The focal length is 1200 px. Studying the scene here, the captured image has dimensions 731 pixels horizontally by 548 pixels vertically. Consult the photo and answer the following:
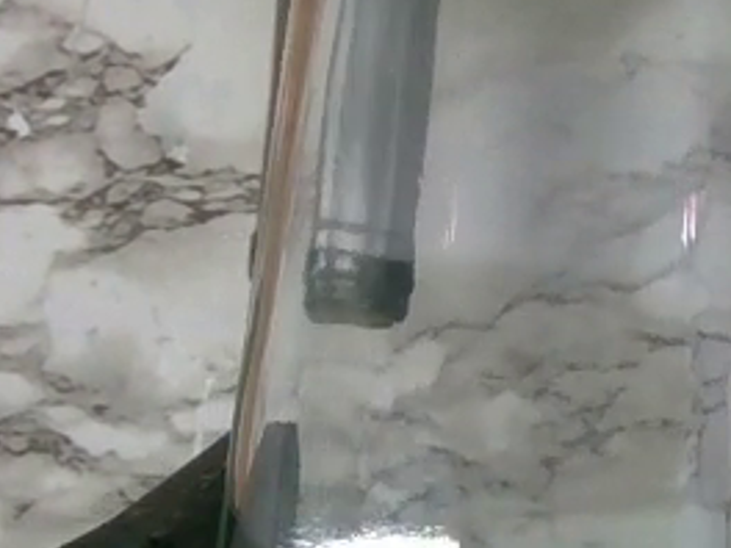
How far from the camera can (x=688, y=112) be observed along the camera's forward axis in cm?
12.5

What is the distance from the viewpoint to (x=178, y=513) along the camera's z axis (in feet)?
0.386

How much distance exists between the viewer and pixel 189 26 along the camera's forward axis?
36.0 centimetres

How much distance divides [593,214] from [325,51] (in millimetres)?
34

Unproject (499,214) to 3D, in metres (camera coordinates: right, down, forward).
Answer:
(0.014, -0.006, 0.124)

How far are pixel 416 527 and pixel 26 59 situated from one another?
11.59 inches

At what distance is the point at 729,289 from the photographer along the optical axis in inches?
4.83

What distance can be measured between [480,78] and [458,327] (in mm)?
26

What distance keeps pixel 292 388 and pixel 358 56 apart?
0.036m

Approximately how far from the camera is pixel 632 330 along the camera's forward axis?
0.396ft

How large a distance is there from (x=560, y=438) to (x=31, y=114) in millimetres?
289

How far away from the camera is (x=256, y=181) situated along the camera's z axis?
344 millimetres

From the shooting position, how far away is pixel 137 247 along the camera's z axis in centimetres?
35.6

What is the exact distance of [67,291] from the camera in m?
0.362

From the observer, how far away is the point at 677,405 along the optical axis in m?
0.119

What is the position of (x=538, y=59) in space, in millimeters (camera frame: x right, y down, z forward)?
(18, -23, 126)

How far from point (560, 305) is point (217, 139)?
9.47 inches

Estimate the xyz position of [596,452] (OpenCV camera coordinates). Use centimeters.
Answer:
(2.3, 1.8, 11.8)
